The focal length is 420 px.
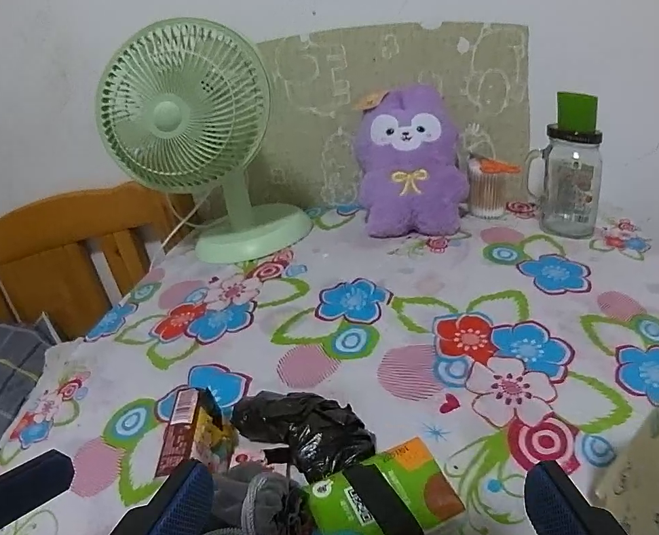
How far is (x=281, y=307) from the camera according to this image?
16.50 inches

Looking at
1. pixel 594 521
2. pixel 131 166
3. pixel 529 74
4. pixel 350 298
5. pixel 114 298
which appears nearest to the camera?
pixel 594 521

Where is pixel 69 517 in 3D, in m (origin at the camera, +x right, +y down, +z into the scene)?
(-0.198, 0.167, 0.221)

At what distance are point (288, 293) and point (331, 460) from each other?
242mm

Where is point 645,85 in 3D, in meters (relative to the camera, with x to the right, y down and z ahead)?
(0.462, -0.313, 0.463)

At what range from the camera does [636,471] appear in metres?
0.133

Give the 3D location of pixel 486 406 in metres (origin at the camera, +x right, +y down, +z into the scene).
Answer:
(0.108, 0.093, 0.261)

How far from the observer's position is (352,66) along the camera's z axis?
0.570m

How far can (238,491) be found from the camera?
0.185m

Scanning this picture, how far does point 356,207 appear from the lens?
646 mm

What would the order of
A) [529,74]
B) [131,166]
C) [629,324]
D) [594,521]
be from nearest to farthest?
1. [594,521]
2. [629,324]
3. [131,166]
4. [529,74]

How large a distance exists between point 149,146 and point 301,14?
0.998ft

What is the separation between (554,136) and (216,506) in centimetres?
50.1

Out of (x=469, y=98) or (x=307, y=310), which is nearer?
(x=307, y=310)

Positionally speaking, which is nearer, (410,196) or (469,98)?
(410,196)

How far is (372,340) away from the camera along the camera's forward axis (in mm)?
346

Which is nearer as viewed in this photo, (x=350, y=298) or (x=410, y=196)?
(x=350, y=298)

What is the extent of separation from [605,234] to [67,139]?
3.078 feet

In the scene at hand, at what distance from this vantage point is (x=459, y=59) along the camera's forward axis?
1.747ft

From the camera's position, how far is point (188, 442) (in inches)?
8.34

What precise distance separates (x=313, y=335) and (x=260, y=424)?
129 millimetres

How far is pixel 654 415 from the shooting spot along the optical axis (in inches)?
5.11

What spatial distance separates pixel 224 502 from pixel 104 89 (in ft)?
1.518
